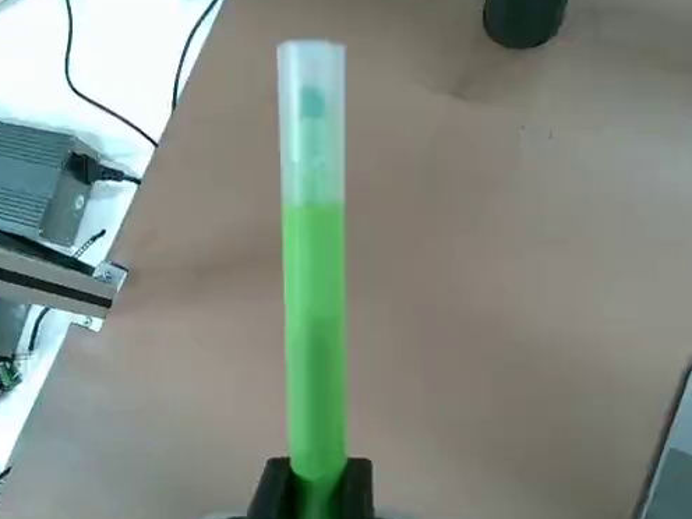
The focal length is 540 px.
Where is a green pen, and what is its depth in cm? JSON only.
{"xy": [311, 66], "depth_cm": 11.5}
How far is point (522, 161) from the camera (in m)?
0.539
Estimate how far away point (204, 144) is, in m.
0.616
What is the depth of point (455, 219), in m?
0.544
